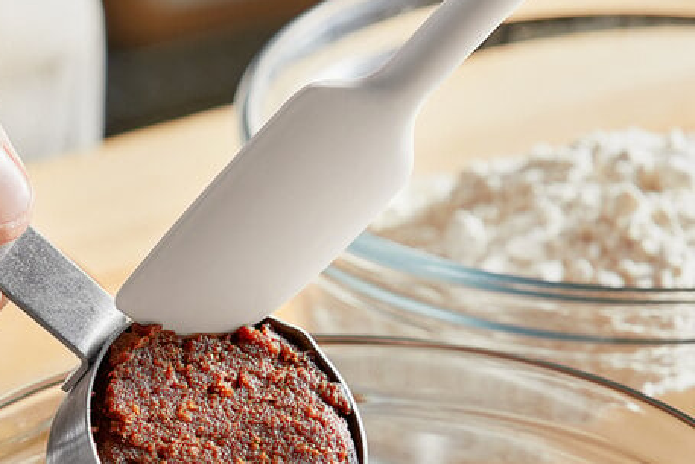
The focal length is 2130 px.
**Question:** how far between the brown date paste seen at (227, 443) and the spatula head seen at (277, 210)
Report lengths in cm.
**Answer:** 5 cm.

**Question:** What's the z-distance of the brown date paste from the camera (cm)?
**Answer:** 41 cm.

